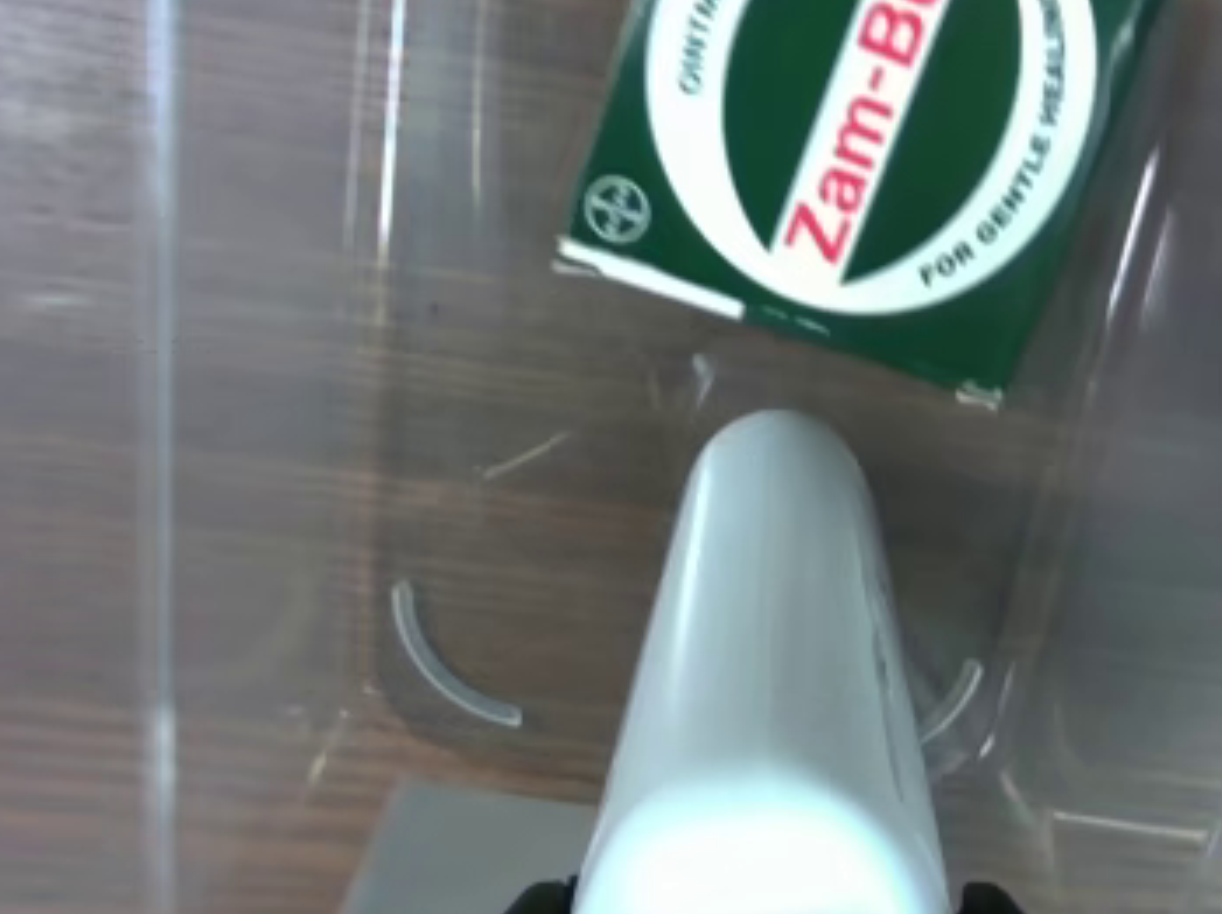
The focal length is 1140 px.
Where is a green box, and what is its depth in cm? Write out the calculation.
Position in the image: (880, 57)
Edges: (635, 7), (1093, 158)
Size in pixels = sqrt((1093 - 635)**2 + (158 - 7)**2) = 482 px
Actual size ~ 6.0 cm
Distance from the camera = focal length * actual size / size in pixels = 1140 * 6.0 / 482 = 14.2 cm
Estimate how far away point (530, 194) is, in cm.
17.1
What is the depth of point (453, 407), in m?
0.180
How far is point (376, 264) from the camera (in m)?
0.173
